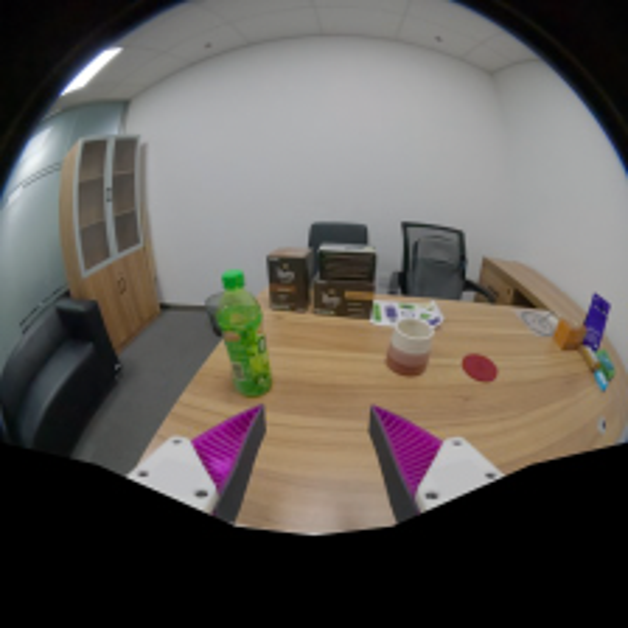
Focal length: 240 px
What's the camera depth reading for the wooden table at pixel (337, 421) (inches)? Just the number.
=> 13.2
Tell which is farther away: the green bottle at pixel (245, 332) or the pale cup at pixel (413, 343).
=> pale cup
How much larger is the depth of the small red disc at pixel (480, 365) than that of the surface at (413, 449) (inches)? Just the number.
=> 12.9
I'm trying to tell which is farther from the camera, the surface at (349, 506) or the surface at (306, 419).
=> surface at (306, 419)
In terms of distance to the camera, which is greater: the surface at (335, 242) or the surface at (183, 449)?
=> surface at (335, 242)
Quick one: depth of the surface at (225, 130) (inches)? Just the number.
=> 56.4
